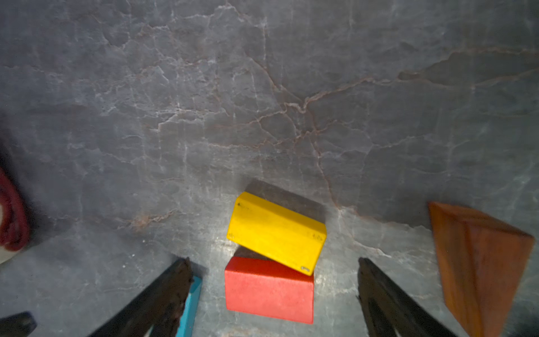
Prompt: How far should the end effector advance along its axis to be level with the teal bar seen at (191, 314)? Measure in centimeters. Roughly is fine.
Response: 2 cm

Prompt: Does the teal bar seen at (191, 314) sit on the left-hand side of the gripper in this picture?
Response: yes

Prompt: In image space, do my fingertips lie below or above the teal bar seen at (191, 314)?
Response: above

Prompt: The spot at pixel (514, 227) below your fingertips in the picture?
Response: no

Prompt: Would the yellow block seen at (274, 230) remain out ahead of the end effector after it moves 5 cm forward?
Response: no

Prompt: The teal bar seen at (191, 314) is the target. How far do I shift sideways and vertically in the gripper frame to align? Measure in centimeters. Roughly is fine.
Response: 6 cm to the left, 7 cm down

